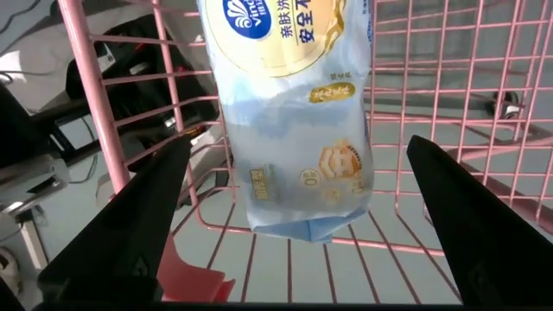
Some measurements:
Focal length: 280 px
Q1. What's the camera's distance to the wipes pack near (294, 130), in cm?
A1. Somewhere near 14.0 cm.

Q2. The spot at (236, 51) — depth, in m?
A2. Close to 0.135 m.

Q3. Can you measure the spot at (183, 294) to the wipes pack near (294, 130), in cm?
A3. Roughly 12.1 cm in a straight line.

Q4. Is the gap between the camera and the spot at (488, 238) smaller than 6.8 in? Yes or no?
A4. Yes

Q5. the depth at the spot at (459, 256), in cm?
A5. The depth is 9.2 cm.

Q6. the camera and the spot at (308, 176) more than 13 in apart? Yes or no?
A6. No

